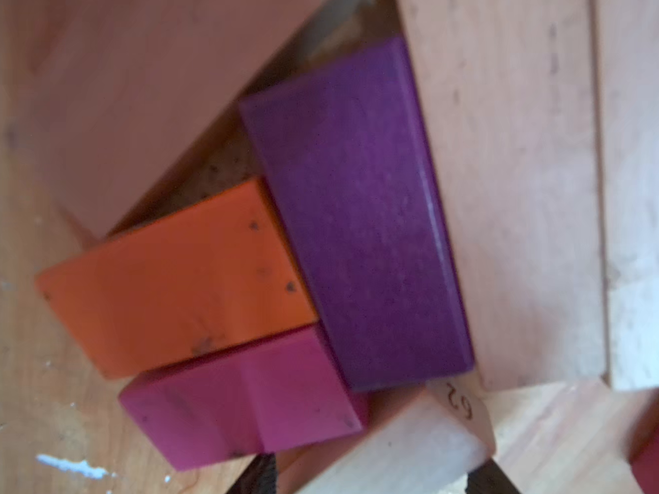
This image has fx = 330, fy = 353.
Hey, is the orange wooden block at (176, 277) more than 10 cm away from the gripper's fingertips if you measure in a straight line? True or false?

false

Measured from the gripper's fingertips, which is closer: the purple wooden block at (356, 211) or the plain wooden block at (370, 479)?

the plain wooden block

